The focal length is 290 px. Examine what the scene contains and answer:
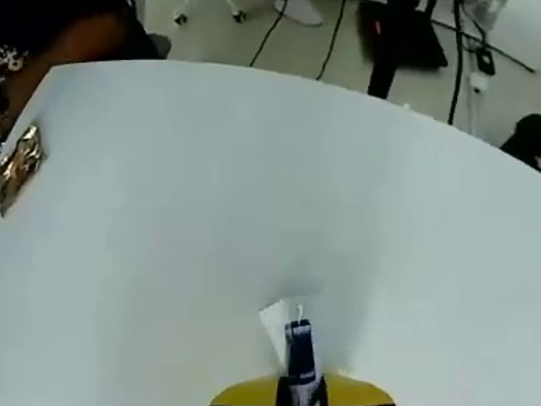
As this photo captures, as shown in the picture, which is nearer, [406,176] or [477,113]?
[406,176]

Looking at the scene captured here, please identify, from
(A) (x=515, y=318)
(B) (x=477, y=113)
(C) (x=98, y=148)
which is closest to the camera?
(A) (x=515, y=318)

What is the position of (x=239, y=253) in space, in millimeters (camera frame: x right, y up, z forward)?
(-14, -23, 133)

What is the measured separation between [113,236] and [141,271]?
28mm

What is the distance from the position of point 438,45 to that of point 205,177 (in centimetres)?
133.6

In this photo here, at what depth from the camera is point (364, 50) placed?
109.0cm

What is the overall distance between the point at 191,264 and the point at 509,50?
1.79m

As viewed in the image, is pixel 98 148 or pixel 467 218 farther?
pixel 98 148

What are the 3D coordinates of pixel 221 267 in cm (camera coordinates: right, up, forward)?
(-2.3, -2.9, 13.2)

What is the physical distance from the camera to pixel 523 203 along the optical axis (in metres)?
0.12

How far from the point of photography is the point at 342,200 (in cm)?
13.6

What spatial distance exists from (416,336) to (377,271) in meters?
0.04

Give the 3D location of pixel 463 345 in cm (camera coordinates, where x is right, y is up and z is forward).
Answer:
(9.1, -6.5, 10.6)

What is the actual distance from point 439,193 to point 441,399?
0.10 metres

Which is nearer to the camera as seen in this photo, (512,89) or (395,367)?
(395,367)

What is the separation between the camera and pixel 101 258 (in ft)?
0.46

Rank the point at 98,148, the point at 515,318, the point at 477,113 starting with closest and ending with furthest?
the point at 515,318
the point at 98,148
the point at 477,113

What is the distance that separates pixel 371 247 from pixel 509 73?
5.442 feet

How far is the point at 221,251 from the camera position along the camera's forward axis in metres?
0.13

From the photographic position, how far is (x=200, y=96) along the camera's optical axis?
16.7cm

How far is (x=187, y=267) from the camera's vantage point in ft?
0.44

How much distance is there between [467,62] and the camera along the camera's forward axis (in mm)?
1056

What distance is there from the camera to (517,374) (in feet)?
0.31
